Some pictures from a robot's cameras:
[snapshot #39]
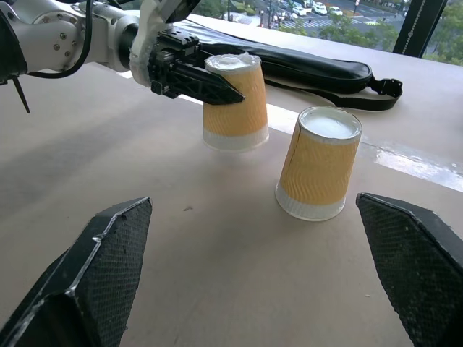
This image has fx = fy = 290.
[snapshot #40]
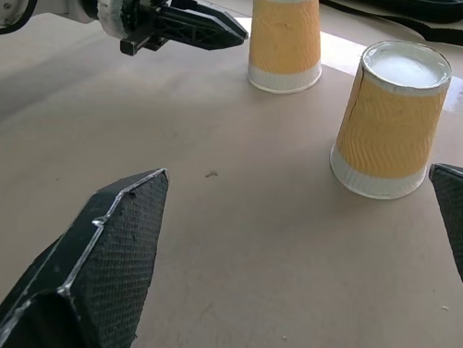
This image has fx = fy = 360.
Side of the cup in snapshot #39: right.
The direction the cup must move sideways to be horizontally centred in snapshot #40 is left.
